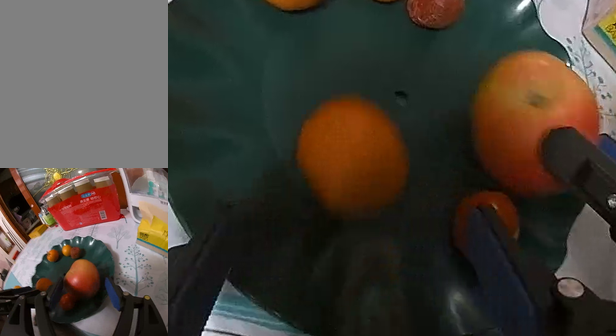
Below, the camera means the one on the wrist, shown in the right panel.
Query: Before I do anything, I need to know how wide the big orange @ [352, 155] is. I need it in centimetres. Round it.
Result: about 4 cm
